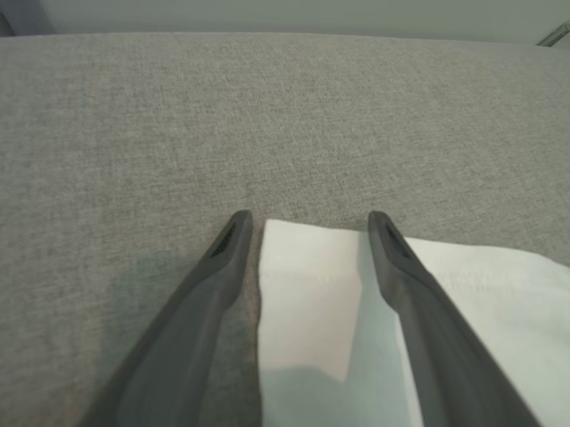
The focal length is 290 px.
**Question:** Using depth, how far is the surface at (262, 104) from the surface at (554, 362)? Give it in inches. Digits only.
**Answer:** 5.6

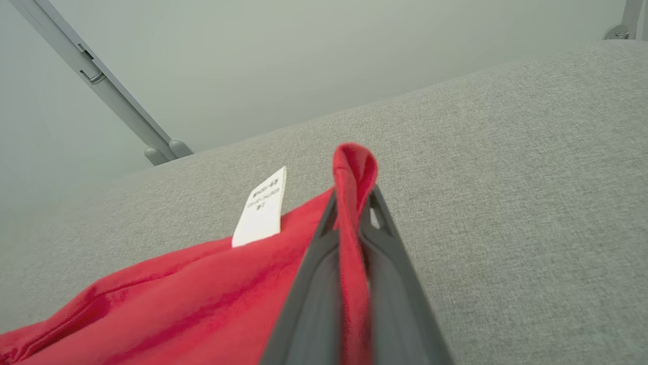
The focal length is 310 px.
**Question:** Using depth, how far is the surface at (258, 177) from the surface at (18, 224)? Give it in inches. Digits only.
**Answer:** 16.1

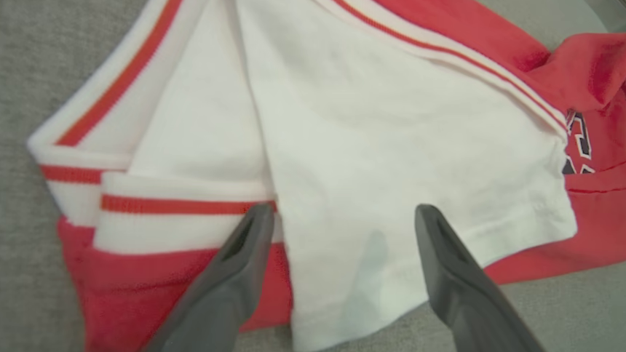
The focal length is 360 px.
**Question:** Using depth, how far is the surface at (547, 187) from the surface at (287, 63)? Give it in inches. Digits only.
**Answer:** 4.7

